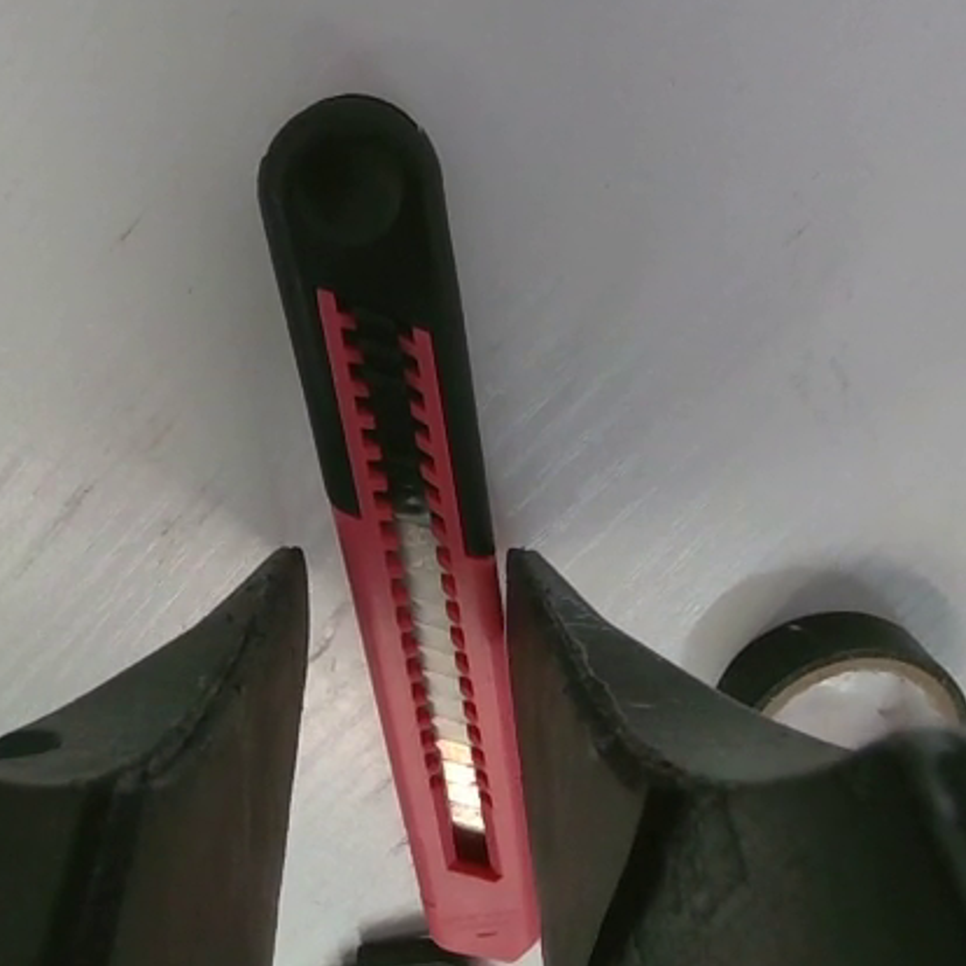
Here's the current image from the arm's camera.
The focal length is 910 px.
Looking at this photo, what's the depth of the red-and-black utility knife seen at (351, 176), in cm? 11.9
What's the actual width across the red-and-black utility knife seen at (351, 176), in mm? 23
